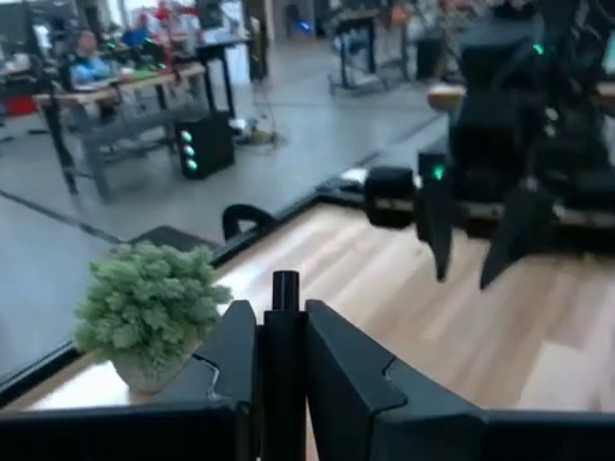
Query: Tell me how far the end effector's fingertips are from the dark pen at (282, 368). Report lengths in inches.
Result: approx. 0.6 inches
